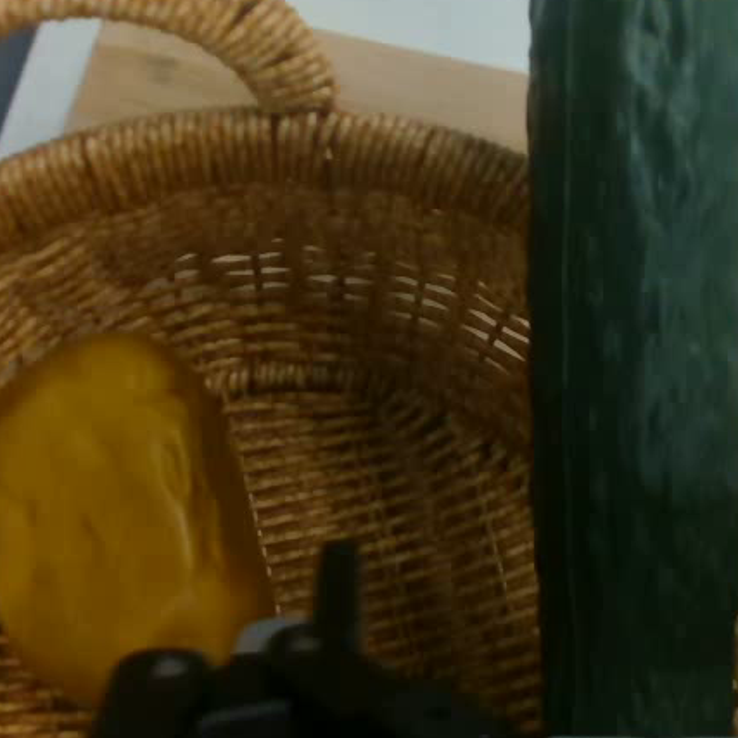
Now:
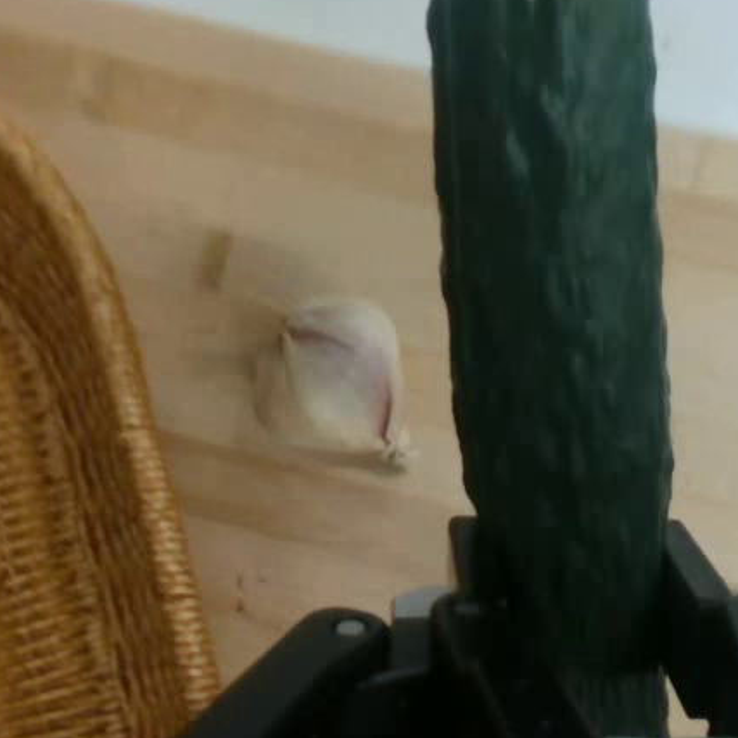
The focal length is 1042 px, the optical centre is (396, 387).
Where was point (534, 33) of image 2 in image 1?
moved
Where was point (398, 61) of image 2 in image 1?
out of view
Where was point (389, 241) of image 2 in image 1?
out of view
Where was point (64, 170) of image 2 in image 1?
hidden
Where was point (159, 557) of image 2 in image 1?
out of view
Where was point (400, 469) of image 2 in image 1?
out of view
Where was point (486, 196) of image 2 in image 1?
moved
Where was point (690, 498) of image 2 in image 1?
out of view
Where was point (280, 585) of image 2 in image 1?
out of view
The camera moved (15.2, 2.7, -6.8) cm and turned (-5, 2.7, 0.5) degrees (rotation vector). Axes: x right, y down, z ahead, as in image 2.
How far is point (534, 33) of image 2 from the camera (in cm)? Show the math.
Same point in image 1: it moved, so can't triangulate
Estimated depth ≈ 13.5 cm
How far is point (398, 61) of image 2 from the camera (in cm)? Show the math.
Same point in image 1: out of view, so can't triangulate
Estimated depth ≈ 35.5 cm
